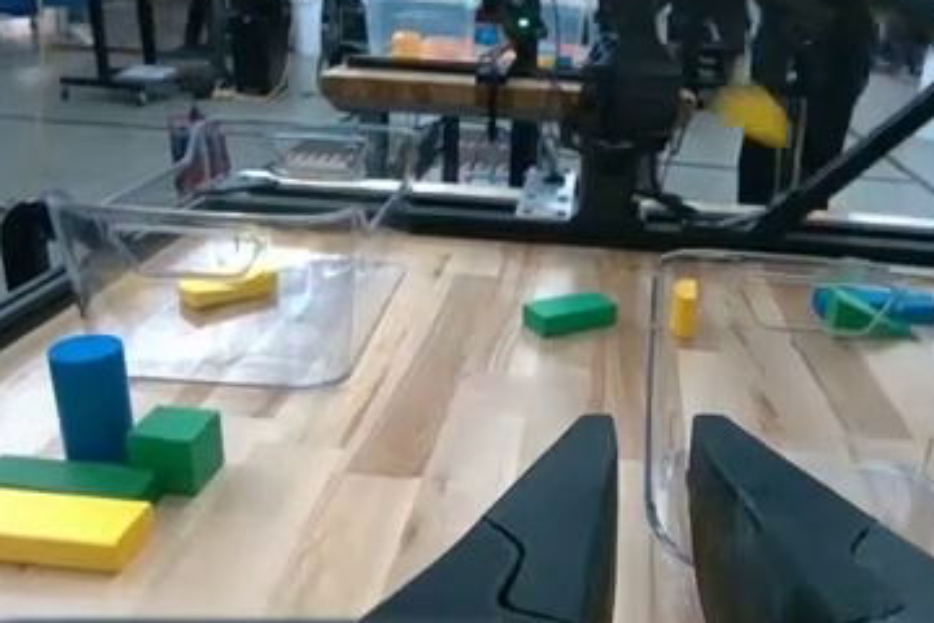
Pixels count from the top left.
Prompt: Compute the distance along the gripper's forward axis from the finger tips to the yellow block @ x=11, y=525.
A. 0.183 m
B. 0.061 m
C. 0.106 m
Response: A. 0.183 m

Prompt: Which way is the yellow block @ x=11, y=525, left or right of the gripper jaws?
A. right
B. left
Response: B. left

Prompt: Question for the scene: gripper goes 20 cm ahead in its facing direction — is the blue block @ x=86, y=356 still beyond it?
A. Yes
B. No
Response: A. Yes

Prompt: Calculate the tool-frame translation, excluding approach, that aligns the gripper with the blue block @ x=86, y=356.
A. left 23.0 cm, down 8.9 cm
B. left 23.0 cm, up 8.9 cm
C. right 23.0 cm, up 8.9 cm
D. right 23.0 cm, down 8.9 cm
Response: A. left 23.0 cm, down 8.9 cm

